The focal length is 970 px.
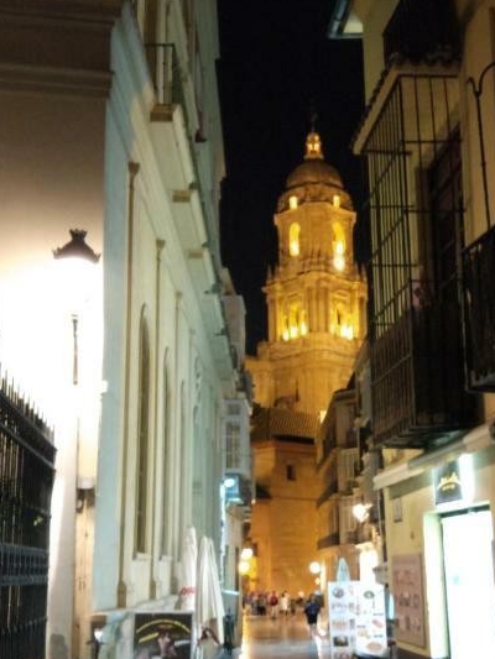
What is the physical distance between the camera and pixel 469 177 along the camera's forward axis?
35.9 feet

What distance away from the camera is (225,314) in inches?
1245

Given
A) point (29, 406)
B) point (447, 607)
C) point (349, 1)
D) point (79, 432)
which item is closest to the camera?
point (29, 406)

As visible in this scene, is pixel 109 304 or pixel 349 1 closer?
pixel 109 304

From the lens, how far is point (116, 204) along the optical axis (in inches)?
449

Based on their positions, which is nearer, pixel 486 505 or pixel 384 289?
pixel 486 505

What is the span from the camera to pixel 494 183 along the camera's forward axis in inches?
398

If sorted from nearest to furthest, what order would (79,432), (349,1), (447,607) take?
(79,432) < (447,607) < (349,1)

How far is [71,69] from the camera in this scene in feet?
36.0

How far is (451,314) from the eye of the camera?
10782 millimetres

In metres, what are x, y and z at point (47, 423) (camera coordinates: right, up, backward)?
(-1.95, -0.92, -9.50)

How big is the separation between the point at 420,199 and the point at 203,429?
50.2 ft

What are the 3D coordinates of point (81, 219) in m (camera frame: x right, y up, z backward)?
(-1.80, 1.19, -10.59)

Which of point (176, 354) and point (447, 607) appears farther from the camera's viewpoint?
point (176, 354)

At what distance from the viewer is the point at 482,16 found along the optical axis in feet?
34.8

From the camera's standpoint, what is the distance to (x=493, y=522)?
32.8ft

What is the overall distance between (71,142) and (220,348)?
19683 mm

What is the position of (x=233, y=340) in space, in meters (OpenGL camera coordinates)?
(-0.52, -0.42, -35.76)

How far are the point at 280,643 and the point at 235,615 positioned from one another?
6.55 feet

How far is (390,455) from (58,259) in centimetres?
741

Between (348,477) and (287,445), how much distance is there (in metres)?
28.5

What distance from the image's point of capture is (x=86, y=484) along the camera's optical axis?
9658 mm

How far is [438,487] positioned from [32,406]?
516 cm
